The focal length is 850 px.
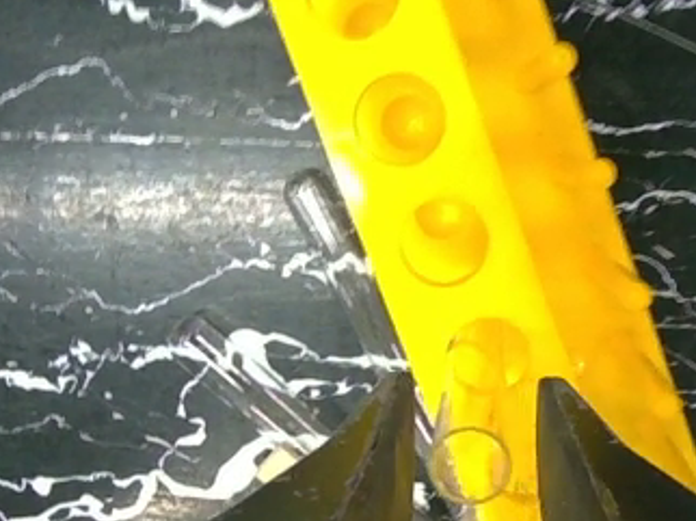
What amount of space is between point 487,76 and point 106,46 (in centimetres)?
13.2

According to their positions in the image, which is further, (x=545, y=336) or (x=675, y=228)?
(x=675, y=228)

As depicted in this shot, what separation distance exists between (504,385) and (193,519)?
0.16m

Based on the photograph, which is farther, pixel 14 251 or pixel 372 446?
pixel 14 251

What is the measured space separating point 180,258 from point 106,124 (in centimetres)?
5.1

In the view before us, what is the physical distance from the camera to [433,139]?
20.5 cm

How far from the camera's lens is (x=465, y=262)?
0.21 m

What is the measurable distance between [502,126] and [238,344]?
5.01 inches

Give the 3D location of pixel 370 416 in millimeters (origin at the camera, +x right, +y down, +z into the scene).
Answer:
(3, 22, 121)

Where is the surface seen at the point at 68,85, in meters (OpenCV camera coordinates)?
(-0.093, -0.059, 0.305)

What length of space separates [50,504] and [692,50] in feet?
0.93

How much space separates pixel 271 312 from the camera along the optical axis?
0.31m

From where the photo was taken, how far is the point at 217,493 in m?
0.32

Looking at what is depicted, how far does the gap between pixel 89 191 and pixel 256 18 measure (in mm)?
83

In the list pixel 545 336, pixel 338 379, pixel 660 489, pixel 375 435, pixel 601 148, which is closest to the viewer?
pixel 660 489

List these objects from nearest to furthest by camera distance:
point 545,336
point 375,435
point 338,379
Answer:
point 375,435
point 545,336
point 338,379

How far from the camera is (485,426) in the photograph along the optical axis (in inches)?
8.11

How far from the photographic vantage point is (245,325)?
31.1 centimetres

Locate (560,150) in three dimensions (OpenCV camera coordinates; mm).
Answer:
(67, -35, 260)

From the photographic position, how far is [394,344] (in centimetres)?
30.7

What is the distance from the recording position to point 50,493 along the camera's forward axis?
32.8 cm

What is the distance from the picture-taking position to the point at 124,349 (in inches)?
12.48

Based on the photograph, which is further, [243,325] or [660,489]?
[243,325]
